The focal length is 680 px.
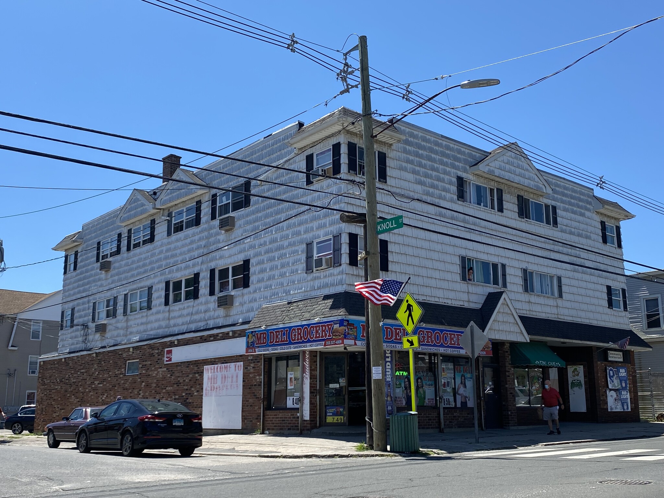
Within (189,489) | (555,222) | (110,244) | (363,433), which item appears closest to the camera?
(189,489)

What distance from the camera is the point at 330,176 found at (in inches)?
831

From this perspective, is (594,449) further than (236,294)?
No

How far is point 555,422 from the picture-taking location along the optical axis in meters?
27.0

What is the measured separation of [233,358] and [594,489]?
669 inches

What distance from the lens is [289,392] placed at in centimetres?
2181

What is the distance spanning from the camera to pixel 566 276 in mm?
28797

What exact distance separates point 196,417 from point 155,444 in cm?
123

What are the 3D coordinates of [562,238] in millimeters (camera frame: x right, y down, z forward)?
(9859, -465, 29188)

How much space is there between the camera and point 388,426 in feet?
67.7

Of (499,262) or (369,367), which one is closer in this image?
(369,367)

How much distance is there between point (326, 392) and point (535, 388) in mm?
10166

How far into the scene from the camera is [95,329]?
111 ft

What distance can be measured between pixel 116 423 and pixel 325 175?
888 centimetres

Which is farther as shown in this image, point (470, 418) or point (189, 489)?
point (470, 418)

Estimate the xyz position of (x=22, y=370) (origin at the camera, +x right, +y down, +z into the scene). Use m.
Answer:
(-23.68, 9.33, 52.25)

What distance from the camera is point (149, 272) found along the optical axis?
3073 centimetres

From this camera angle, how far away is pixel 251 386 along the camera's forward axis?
75.8 feet

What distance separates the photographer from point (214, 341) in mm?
25391

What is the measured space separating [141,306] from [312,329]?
13.6m

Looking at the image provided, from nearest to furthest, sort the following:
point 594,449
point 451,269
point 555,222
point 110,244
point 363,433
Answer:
point 594,449
point 363,433
point 451,269
point 555,222
point 110,244

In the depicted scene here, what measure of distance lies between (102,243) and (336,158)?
18.0 m

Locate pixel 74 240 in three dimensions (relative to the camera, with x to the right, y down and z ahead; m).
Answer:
(-13.84, -0.44, 36.69)
